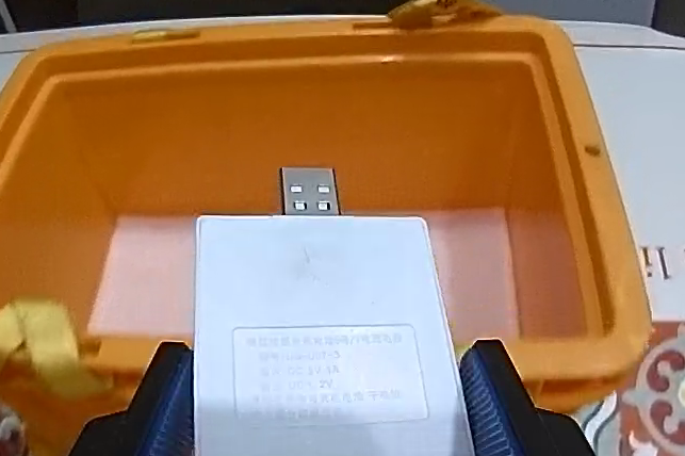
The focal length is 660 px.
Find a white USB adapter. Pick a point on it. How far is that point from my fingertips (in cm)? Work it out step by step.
Where the fingertips would meet: at (334, 374), depth ≈ 12.9 cm
White USB adapter: at (333, 452), depth ≈ 10.1 cm
Forward = object depth - fingertip depth = 10.1 - 12.9 = -2.8 cm
Right of the fingertips ≈ 0.0 cm
Down from the fingertips ≈ 0.5 cm
Total distance = √(forward² + right² + down²) = √((-2.8)² + 0.0² + 0.5²) = 2.8 cm
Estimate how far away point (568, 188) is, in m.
0.257
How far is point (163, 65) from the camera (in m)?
0.339
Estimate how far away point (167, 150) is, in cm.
37.8
